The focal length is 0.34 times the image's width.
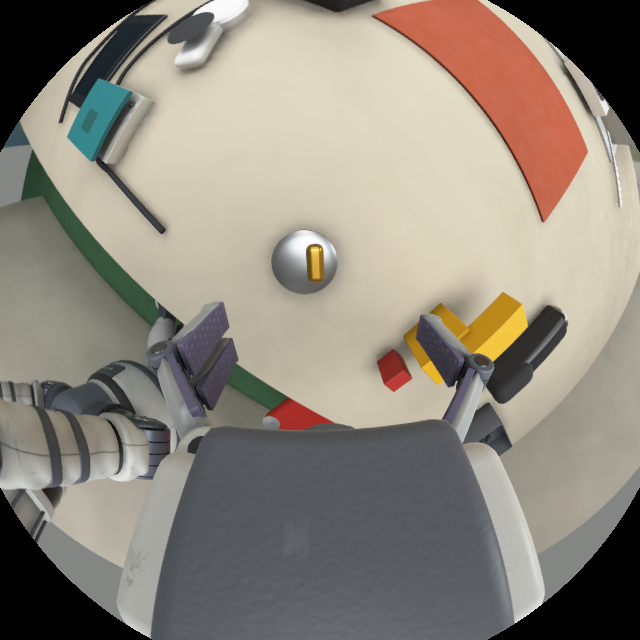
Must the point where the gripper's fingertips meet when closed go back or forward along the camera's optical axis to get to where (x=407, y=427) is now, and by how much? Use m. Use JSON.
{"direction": "back", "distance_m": 0.112}

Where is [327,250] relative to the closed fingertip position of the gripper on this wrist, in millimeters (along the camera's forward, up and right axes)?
(140, 96, 7)

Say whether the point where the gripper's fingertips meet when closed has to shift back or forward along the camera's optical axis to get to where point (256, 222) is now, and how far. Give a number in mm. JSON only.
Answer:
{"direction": "forward", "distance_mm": 141}

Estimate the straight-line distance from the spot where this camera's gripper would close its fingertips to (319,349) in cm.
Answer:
24.6

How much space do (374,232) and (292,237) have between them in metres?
0.114

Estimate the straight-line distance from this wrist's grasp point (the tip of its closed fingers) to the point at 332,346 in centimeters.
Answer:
24.3

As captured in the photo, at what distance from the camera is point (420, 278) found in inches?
12.31

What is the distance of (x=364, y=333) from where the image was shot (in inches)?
14.14

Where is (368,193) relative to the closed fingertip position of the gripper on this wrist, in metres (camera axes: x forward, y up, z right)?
(0.123, 0.177, 0.063)

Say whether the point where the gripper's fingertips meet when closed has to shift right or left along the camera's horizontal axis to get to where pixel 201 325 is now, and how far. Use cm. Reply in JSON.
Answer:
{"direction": "left", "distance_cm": 6.2}

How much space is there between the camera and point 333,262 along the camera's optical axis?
28.2 cm

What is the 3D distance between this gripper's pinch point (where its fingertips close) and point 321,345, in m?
0.240

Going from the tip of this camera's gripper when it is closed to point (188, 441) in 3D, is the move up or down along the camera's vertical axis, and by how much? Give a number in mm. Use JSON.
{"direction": "down", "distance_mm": 24}

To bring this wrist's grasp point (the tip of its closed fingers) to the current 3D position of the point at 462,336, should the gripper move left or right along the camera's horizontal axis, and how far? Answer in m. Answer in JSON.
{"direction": "right", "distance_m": 0.195}

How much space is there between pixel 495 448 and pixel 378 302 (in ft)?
2.878

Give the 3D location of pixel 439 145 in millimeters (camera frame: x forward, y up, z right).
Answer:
(211, 255, 175)

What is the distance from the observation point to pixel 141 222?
0.257m

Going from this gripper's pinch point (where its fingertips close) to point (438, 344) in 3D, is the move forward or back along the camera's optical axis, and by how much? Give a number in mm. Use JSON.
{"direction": "back", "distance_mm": 28}

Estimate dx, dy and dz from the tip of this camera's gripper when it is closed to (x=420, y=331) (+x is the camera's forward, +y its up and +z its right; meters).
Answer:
(-0.006, -0.001, 0.060)

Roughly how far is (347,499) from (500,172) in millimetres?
449
